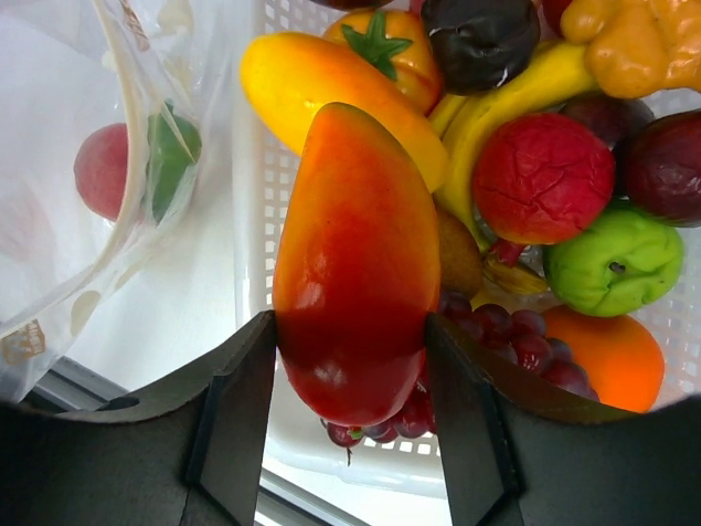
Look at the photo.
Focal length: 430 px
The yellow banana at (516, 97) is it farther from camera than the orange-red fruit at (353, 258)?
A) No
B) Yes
B
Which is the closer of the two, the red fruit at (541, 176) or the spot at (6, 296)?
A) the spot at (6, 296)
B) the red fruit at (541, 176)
B
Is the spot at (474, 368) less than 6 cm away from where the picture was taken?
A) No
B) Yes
A
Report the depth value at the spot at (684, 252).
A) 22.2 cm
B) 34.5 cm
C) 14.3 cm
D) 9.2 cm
A
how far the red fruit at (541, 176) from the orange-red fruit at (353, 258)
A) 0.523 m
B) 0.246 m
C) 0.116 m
C
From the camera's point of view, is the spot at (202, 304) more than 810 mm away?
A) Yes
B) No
B
